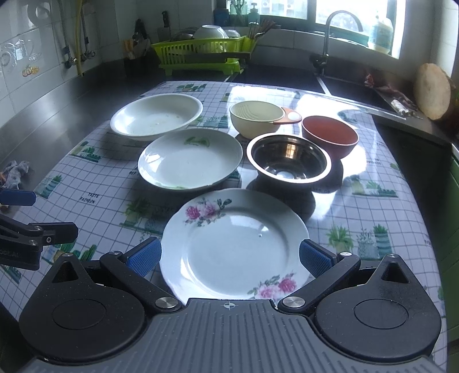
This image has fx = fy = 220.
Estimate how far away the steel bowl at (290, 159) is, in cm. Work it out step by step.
Real size ≈ 13.1 cm
Edges: (247, 146), (330, 171)
Size in pixels = √((330 − 247)² + (171 − 146)²) = 87 px
Depth = focal length × real size ÷ size in pixels = 220 × 13.1 ÷ 87 = 33.1 cm
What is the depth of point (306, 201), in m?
0.31
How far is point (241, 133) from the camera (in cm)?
42.1
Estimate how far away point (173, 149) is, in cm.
39.2
